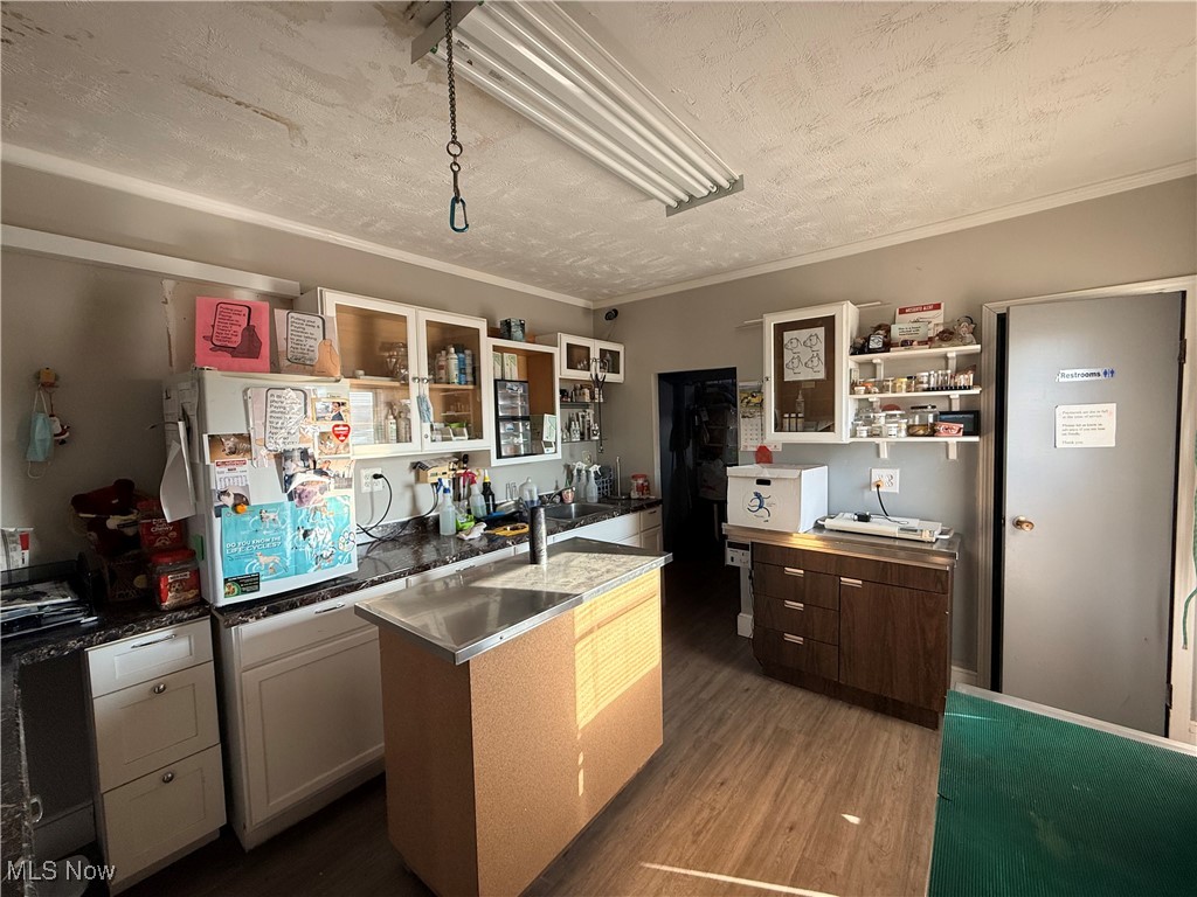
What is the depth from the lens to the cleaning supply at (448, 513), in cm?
286.8
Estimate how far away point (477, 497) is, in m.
2.894
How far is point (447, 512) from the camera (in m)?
2.827
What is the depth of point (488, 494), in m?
3.049
